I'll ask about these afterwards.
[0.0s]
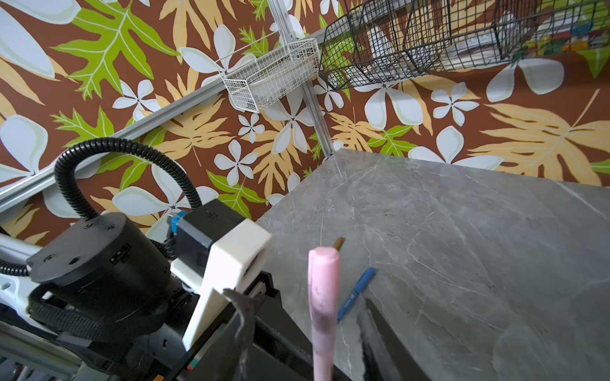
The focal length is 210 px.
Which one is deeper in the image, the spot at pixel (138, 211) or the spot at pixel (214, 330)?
The spot at pixel (138, 211)

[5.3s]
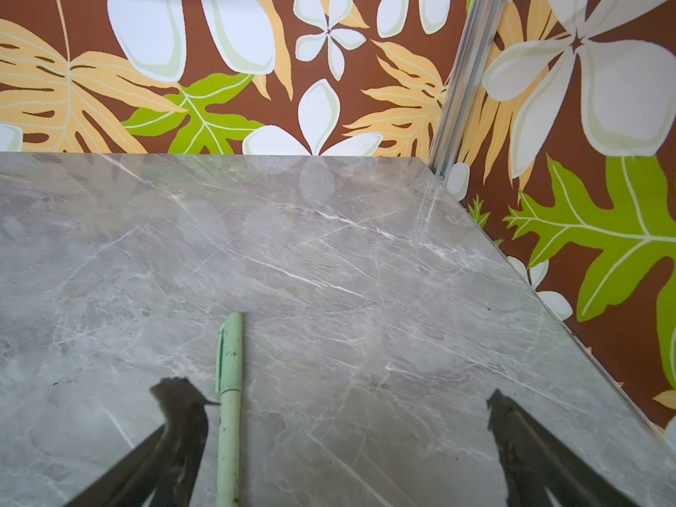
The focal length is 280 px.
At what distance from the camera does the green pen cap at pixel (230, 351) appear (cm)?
19.9 centimeters

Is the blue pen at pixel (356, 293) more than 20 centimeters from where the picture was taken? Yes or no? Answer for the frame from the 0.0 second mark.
Yes

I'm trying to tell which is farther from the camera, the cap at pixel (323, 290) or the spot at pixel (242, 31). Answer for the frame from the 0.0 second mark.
The spot at pixel (242, 31)

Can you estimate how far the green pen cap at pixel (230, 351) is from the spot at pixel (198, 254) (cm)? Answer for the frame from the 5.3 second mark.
12.0 centimeters

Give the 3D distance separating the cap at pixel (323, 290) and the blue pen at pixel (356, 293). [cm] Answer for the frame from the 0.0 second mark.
36.5 centimeters

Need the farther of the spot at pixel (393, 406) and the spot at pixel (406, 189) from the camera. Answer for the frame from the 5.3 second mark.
The spot at pixel (406, 189)

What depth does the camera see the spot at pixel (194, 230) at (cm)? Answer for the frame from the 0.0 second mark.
11.4 centimeters

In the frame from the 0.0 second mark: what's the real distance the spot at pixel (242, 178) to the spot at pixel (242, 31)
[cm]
43.7 centimeters

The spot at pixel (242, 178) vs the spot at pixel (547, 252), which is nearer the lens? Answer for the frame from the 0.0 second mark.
The spot at pixel (547, 252)

